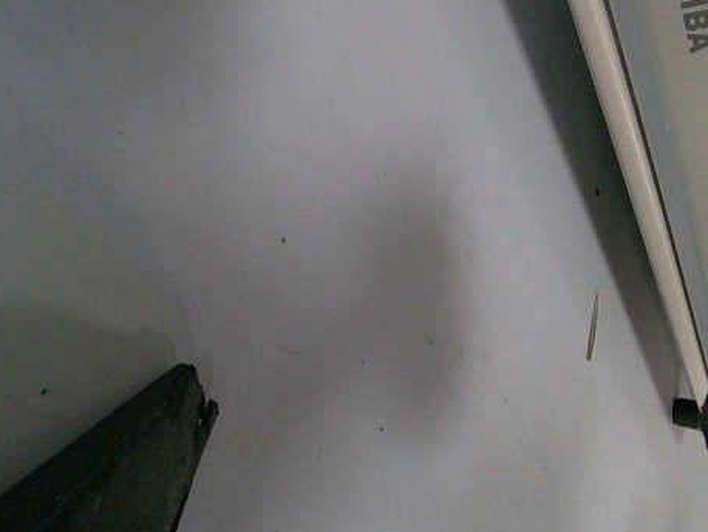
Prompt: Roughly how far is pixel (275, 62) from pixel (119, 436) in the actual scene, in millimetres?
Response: 69 millimetres

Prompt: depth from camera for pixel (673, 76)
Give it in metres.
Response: 0.16 metres

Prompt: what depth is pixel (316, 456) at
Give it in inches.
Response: 5 inches

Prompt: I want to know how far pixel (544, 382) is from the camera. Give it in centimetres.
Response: 21 centimetres

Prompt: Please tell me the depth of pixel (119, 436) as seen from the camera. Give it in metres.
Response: 0.08 metres

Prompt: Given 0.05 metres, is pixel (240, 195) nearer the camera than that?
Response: no

